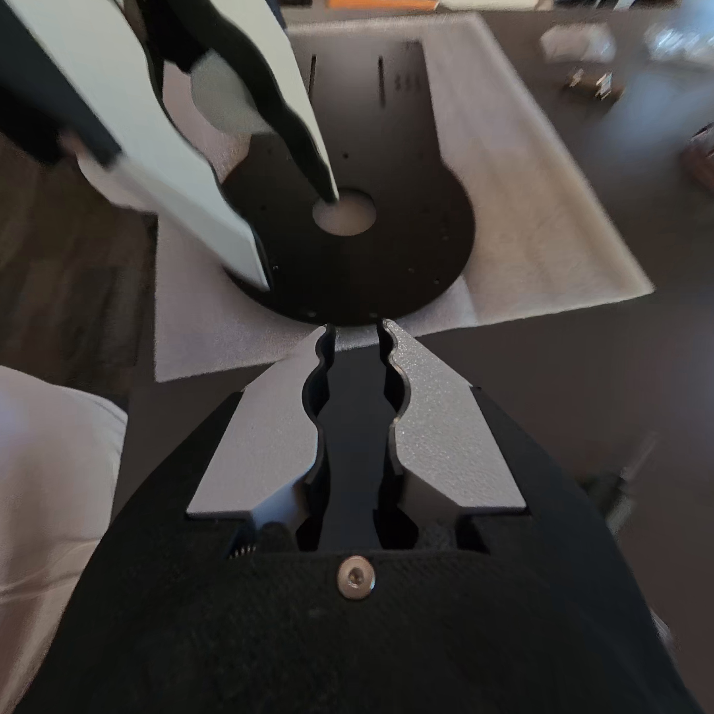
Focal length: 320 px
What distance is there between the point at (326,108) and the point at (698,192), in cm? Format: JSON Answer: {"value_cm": 27.5}
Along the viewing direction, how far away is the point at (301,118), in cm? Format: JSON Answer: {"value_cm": 13.7}
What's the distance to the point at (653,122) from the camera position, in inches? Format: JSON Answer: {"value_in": 9.9}
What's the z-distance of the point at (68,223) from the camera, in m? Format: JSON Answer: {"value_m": 1.511}
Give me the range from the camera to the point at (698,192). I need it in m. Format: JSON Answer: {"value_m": 0.225}
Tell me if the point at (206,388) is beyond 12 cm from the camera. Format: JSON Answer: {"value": true}
